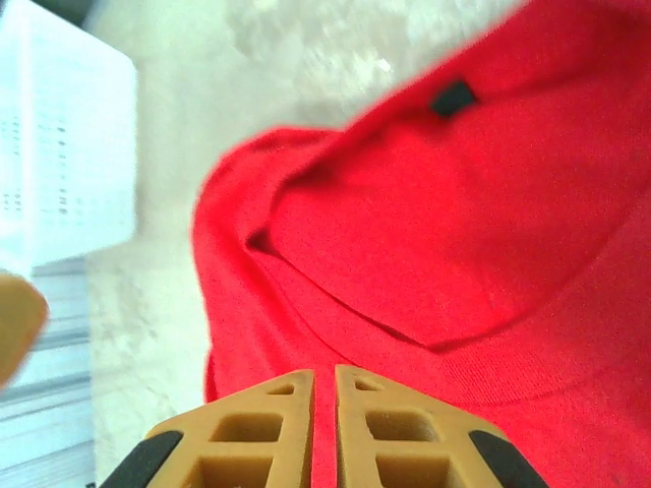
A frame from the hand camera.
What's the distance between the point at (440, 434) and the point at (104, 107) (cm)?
42.5
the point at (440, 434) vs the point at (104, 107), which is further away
point at (104, 107)
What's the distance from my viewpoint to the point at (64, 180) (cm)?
34.9
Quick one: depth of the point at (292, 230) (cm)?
18.0
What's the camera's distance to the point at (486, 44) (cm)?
13.0
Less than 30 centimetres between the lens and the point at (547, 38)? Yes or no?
Yes.
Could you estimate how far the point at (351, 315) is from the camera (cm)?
16.5
